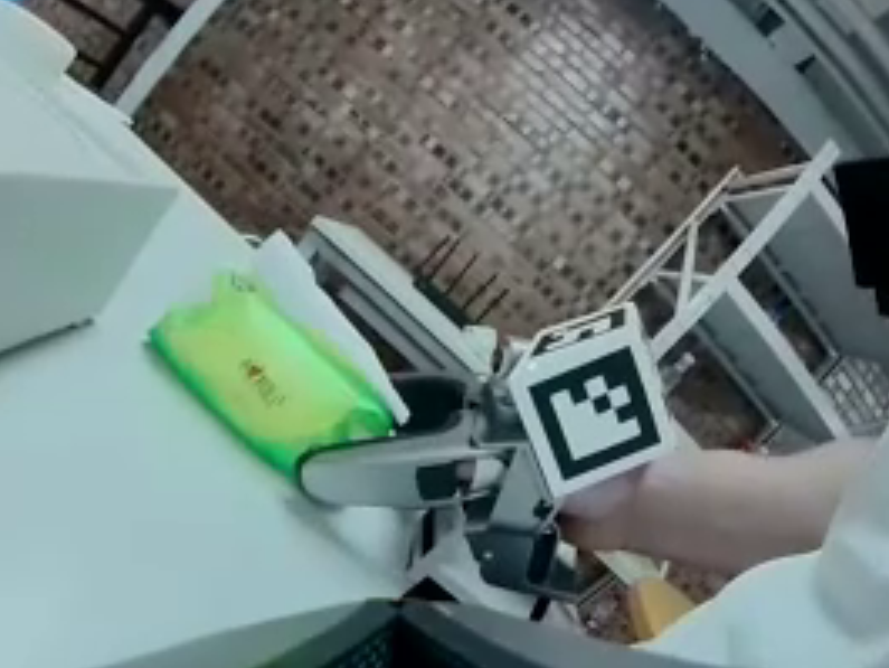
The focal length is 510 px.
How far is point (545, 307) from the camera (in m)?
2.02
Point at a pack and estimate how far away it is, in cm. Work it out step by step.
Pixel: (266, 380)
Opposite edges: (187, 304), (344, 446)
Size in the image = sqrt((344 - 187)**2 + (446 - 304)**2) = 212 px
Actual size ~ 11.3 cm
Depth = focal length * actual size / size in the image = 510 * 11.3 / 212 = 27.2 cm
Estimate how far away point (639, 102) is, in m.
1.84
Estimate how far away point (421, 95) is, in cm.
194.2
